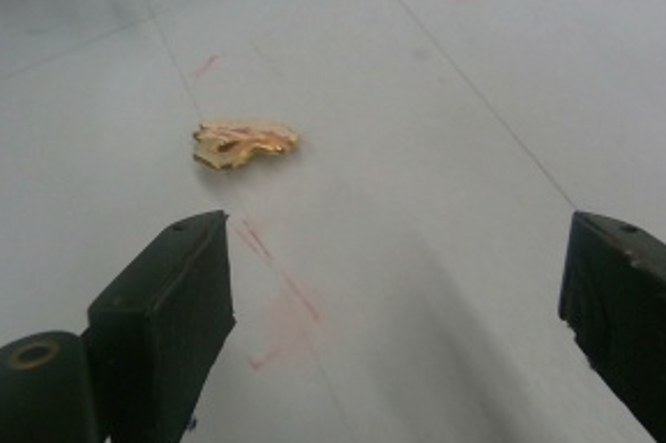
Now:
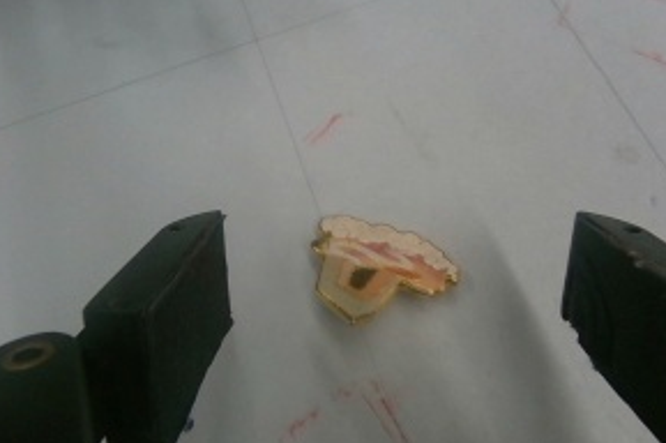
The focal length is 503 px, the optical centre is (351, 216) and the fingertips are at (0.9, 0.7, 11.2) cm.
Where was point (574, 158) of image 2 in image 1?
[386, 61]
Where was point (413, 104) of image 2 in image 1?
[269, 42]
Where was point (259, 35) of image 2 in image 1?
[155, 12]
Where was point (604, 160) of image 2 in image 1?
[406, 59]
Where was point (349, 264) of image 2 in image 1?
[219, 141]
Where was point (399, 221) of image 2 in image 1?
[261, 116]
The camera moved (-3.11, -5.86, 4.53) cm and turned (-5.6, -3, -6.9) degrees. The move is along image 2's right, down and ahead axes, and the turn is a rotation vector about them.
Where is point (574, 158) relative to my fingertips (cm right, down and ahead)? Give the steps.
In image 1: (386, 61)
Lens distortion: small
Corrected for the turn = (386, 61) rotated by (5.6, 3, 6.9) degrees = (437, 12)
Parallax in y = 12 − 158 = -146 px
Pixels from centre = 12 − 216 = -204 px
Depth = (focal length × move down − pixels from centre × move ahead) / parallax = (503 × (-5.86) − (-204) × 4.53) / (-146) = (-2947.58 − (-924.12)) / (-146) = -2023.46 / (-146) = 13.9 cm
Right of the camera = (x − centre x) × depth / focal length = (574 − 351) × 13.9 / 503 = 6.2 cm
Down from the camera = (y − centre y) × depth / focal length = (158 − 216) × 13.9 / 503 = -1.6 cm
From the fingertips = (right, down, depth) − fingertips = (6.2, -1.6, 13.9) − (0.9, 0.7, 11.2) = (5.3, -2.3, 2.7) cm
Is that point where the fingertips would close? no
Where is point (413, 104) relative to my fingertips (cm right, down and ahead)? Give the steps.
In image 1: (269, 42)
Lens distortion: small
Corrected for the turn = (269, 42) rotated by (5.6, 3, 6.9) degrees = (318, -21)
Parallax in y = -21 − 104 = -125 px
Pixels from centre = -21 − 216 = -237 px
Depth = (focal length × move down − pixels from centre × move ahead) / parallax = (503 × (-5.86) − (-237) × 4.53) / (-125) = (-2947.58 − (-1073.61)) / (-125) = -1873.97 / (-125) = 15.0 cm
Right of the camera = (x − centre x) × depth / focal length = (413 − 351) × 15.0 / 503 = 1.8 cm
Down from the camera = (y − centre y) × depth / focal length = (104 − 216) × 15.0 / 503 = -3.3 cm
From the fingertips = (right, down, depth) − fingertips = (1.8, -3.3, 15.0) − (0.9, 0.7, 11.2) = (0.9, -4.0, 3.8) cm
Is that point where the fingertips would close? no
